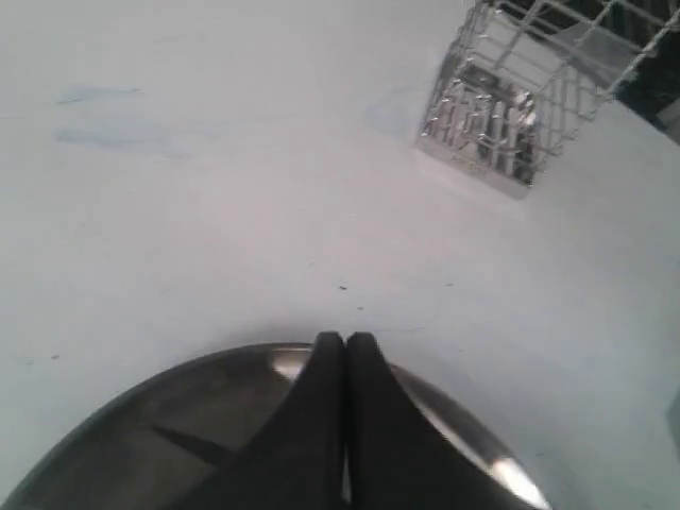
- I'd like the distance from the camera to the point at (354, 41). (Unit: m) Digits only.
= 0.508
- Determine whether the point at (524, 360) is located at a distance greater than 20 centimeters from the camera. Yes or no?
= Yes.
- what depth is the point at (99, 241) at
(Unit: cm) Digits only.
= 27.9
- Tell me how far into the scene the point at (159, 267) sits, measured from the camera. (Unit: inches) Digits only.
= 11.0
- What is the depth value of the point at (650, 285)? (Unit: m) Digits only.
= 0.416
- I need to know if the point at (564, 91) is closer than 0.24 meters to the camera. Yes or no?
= No.
